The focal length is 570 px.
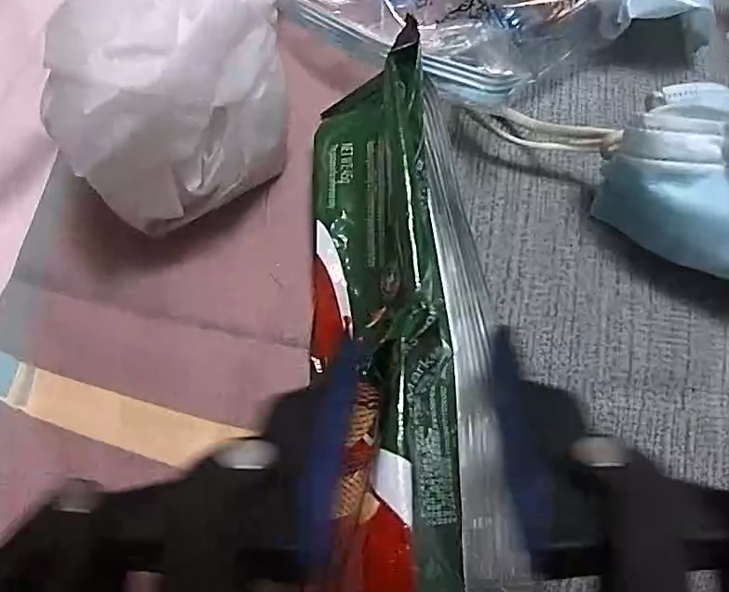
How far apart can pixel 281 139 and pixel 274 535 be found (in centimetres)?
11.1

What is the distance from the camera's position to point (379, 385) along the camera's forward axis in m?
0.108

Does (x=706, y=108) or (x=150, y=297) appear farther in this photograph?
(x=150, y=297)

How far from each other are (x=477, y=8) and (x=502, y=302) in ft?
0.302

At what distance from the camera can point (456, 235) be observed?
154 millimetres

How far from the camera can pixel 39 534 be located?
0.220 feet

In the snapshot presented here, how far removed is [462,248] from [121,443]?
0.358ft

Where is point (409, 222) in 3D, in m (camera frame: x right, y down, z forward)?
(0.010, -0.016, 0.124)

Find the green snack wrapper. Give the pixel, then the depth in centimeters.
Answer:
(391, 267), 12.6 centimeters

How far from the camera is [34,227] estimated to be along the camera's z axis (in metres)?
0.168

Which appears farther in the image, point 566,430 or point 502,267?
point 502,267

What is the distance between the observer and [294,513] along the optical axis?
7.5cm

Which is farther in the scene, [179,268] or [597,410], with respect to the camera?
[179,268]

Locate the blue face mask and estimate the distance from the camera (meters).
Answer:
(722, 174), 0.124 meters

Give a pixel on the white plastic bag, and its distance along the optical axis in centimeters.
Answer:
[168, 100], 12.3 centimeters

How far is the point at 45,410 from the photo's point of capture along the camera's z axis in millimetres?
150

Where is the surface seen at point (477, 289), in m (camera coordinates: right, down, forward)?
(0.030, -0.001, 0.150)

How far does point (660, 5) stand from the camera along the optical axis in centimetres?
14.8

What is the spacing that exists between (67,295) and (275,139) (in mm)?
81

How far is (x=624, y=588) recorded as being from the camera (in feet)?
0.182
